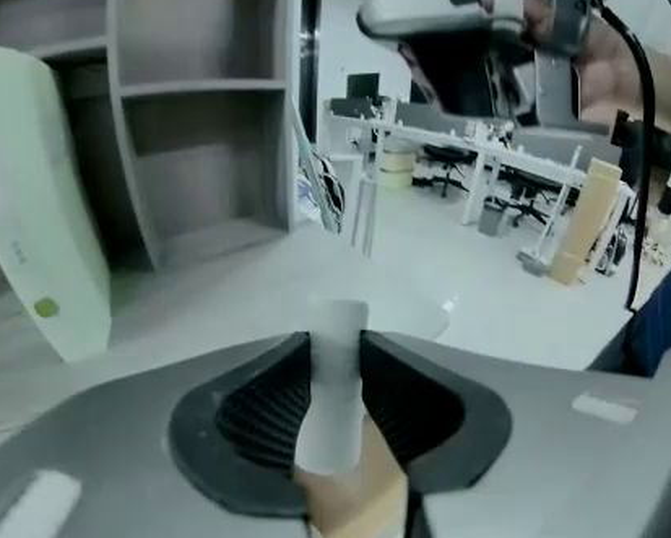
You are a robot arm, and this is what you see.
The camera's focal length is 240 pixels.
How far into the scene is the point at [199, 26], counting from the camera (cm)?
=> 25.0 cm from the camera.
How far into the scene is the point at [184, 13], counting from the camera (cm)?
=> 22.2 cm from the camera.
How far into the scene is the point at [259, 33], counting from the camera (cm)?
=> 29.5 cm from the camera.
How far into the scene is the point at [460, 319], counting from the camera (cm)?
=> 131.0 cm from the camera.
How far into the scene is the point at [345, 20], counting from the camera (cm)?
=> 227.3 cm from the camera.
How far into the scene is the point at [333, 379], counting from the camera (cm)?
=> 12.2 cm from the camera.
